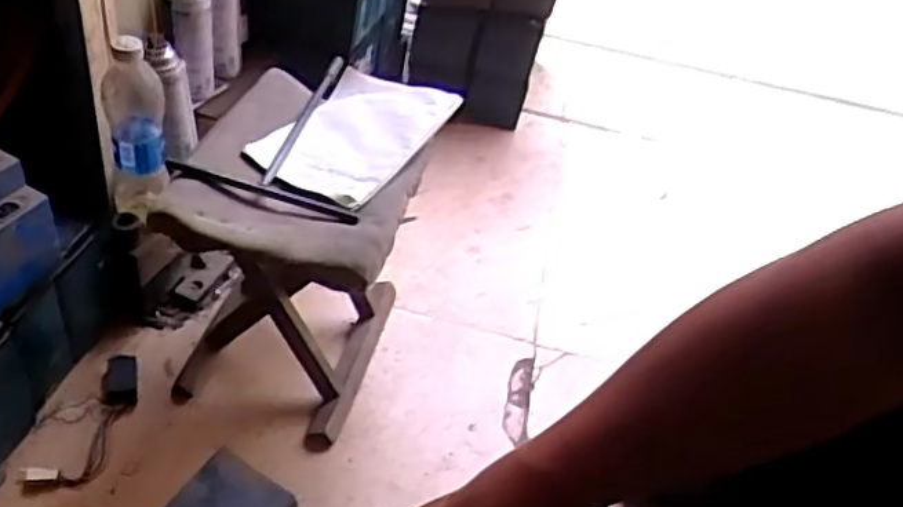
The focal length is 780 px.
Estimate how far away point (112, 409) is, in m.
0.881
